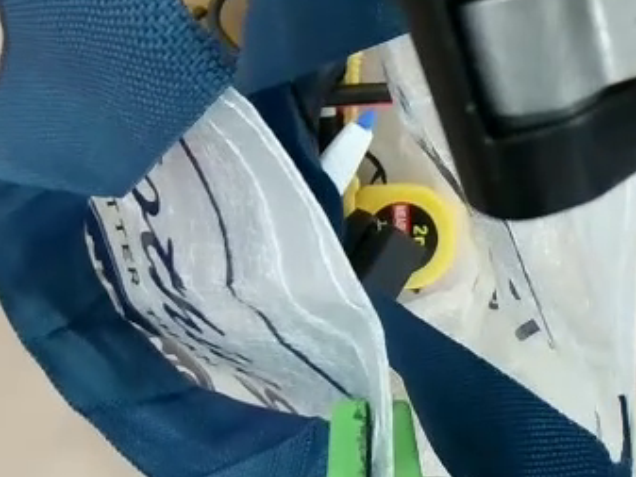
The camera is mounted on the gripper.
1. What's the z-distance of the surface at [348, 444] from the camera in meters?
roughly 0.131 m
2. whats closer to the camera the surface at [6, 425] or the surface at [348, 432]
the surface at [348, 432]
3. Can you tell how far the surface at [378, 391] is from the camera in meters?
roughly 0.144 m
4. From where this photo was taken, how far away is the surface at [65, 411] in meters?
roughly 0.359 m
5. please estimate depth for the surface at [25, 428]
Answer in meters.
roughly 0.354 m
6. Estimate how far the surface at [378, 391] lies from the surface at [25, 428] in the physical scene. Answer in meters.
roughly 0.286 m
7. How far is the surface at [50, 445] from where the picture was taken in meters?
roughly 0.359 m
